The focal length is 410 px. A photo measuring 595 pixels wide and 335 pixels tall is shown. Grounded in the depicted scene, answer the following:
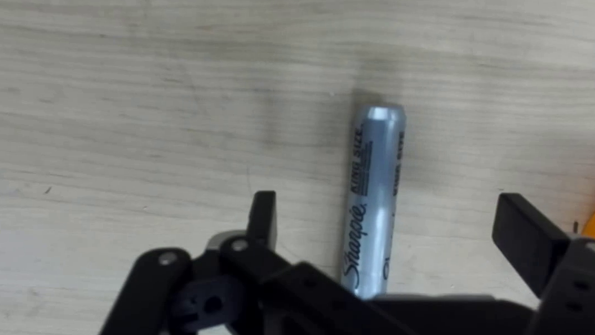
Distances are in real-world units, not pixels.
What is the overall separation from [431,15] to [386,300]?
0.12m

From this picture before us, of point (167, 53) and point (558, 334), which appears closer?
point (558, 334)

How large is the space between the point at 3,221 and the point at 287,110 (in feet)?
0.46

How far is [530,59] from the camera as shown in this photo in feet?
0.56

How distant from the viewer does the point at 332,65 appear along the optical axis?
170 mm

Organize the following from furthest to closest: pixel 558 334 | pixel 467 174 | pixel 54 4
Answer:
pixel 467 174, pixel 54 4, pixel 558 334

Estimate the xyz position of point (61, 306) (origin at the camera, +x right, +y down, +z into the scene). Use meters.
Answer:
(-0.116, 0.068, 0.205)

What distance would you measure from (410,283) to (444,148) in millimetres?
72

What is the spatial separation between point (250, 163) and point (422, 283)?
0.351 feet

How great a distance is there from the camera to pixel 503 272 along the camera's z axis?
20.4 centimetres

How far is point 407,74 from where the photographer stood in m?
0.17

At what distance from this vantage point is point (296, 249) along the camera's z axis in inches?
7.78

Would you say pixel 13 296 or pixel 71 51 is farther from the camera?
pixel 13 296

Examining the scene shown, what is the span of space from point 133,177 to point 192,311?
9.1 centimetres

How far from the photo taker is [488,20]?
165 millimetres

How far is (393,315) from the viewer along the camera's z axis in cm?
8.8

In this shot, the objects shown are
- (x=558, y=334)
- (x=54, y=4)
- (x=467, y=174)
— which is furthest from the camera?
(x=467, y=174)

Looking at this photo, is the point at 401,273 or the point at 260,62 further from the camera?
the point at 401,273

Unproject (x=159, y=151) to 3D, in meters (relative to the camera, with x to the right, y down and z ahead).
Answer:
(-0.060, -0.007, 0.181)

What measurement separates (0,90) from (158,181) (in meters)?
0.07

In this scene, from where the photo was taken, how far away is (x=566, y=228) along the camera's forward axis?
0.20 m

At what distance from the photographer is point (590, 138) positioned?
0.18 m

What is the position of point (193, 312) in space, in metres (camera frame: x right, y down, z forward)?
(-0.029, 0.040, 0.113)
